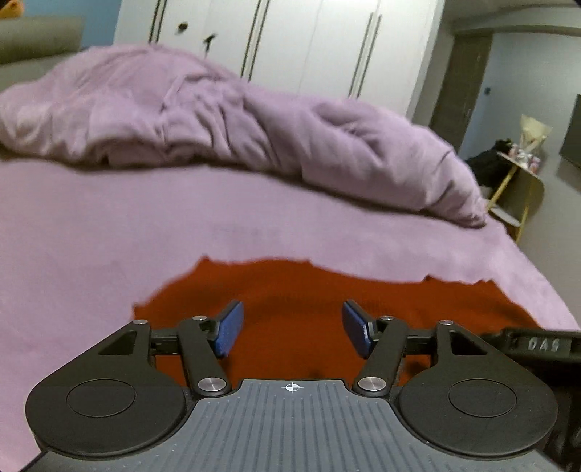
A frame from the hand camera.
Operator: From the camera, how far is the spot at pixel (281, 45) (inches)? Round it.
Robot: Approximately 62 in.
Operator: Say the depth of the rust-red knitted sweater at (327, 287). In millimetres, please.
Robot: Approximately 271 mm.
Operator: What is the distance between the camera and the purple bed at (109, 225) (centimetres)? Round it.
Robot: Approximately 30 cm.
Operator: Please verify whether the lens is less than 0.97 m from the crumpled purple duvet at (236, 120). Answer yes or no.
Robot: Yes.
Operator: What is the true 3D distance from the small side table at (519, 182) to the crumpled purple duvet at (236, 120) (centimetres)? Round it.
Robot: Approximately 224 cm.
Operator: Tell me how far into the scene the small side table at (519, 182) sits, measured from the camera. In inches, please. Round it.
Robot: Approximately 62 in.
